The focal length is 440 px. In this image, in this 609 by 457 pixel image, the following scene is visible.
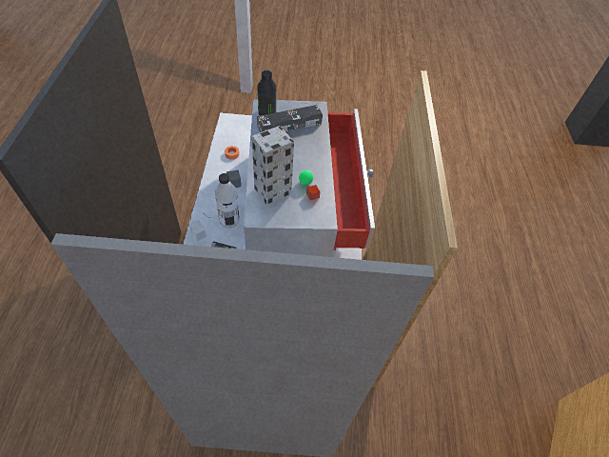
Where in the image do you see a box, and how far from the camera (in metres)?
(291,119), 1.322 metres

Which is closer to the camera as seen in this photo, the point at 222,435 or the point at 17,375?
the point at 222,435

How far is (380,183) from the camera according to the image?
8.974ft

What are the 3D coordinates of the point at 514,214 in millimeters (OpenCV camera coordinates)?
(1252, -82, 2644)

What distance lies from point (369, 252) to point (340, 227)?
1090mm

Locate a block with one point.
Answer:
[197, 229]

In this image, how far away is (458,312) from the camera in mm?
2230

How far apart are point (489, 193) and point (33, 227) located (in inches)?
103.69

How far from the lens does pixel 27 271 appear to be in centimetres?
222.8

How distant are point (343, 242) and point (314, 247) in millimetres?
81

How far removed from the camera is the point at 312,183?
122.7 cm

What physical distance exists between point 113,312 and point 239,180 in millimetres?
739

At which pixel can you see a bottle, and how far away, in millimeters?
[226,202], 1303 millimeters

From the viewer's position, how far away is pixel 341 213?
130.6cm

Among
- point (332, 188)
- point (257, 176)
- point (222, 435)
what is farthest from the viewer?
point (222, 435)

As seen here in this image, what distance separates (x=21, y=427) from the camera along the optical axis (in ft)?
5.915

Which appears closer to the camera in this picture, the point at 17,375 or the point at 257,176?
the point at 257,176

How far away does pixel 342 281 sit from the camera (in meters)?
0.686

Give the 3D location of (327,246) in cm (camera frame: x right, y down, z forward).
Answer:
(6.3, 4.7, 119.6)

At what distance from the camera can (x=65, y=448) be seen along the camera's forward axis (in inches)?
69.47
